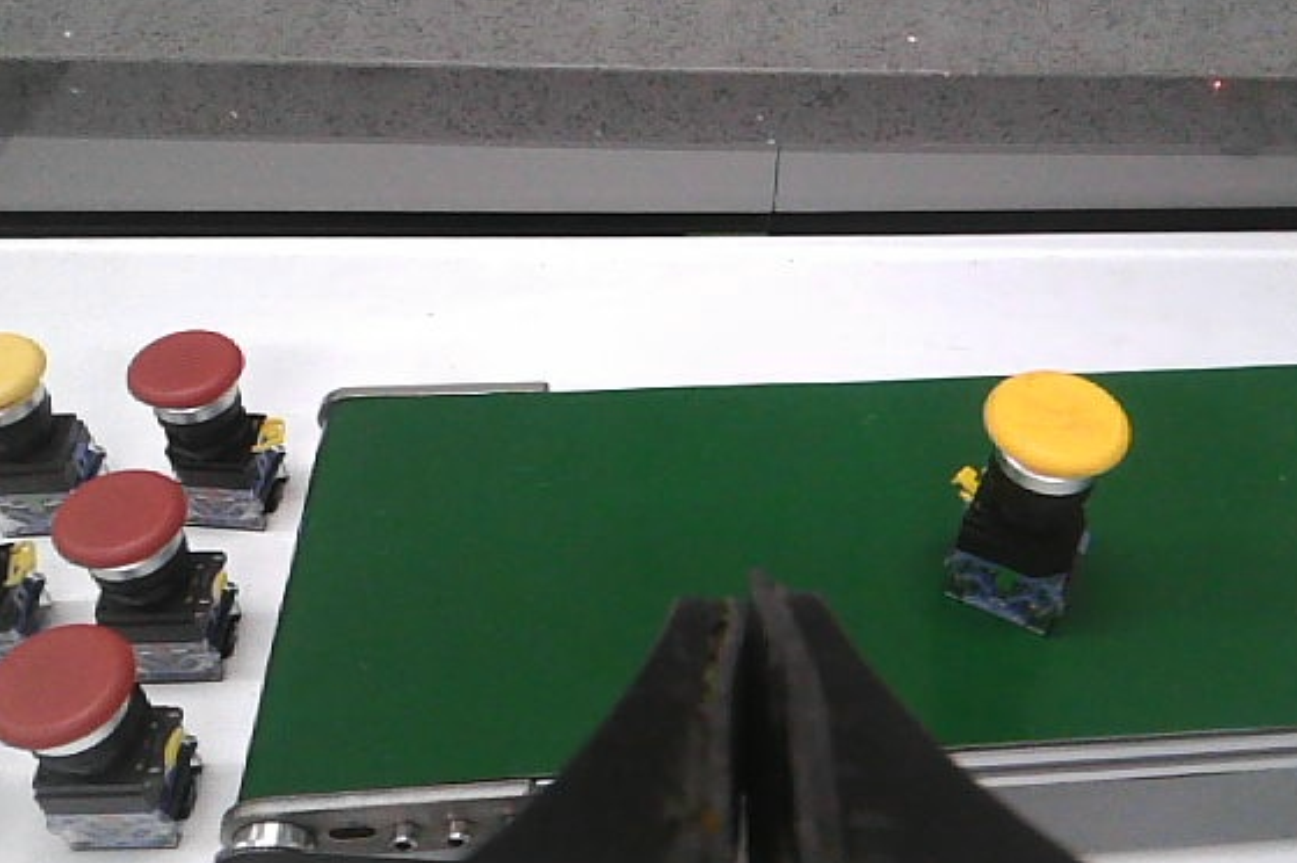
How wide is the yellow button seen at <1054, 421> where the fingers would close on it? Answer: roughly 37 mm
